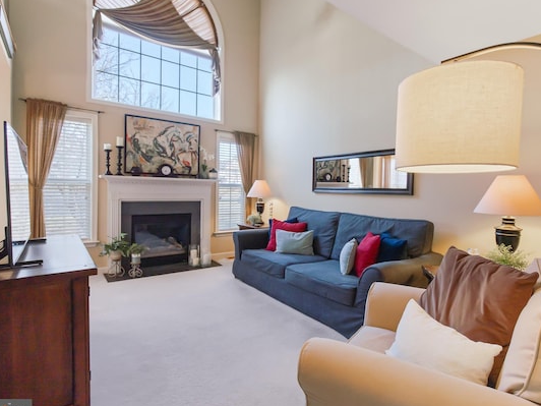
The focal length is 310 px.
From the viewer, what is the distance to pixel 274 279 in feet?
11.3

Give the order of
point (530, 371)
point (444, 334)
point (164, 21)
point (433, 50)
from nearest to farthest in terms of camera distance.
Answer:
point (530, 371) → point (444, 334) → point (433, 50) → point (164, 21)

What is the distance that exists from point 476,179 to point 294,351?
2.19 m

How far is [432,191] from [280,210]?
2584 mm

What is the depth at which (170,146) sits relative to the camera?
4884 millimetres

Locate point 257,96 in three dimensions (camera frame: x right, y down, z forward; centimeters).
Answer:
(-22, -195, 571)

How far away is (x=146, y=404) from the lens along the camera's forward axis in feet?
5.87

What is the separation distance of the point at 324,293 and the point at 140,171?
130 inches

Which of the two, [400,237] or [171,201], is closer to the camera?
[400,237]

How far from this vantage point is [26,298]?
1.49 meters

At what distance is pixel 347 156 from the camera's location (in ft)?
12.9

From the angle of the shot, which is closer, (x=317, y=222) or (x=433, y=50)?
(x=433, y=50)

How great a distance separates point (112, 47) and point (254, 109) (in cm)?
233

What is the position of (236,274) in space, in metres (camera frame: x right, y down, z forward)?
(-0.45, 0.95, 4.16)

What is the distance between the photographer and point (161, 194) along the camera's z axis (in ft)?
15.6

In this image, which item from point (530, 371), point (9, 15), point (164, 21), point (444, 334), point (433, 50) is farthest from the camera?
point (164, 21)

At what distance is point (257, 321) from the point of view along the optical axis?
2892 mm

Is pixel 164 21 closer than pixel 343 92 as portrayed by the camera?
No

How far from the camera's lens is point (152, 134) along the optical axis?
474 cm

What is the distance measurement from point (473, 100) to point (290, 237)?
3031 mm

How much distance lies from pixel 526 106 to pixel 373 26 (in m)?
1.40

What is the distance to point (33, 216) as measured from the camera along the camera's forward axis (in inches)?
154

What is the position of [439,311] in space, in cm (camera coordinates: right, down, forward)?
(78, 50, 139)
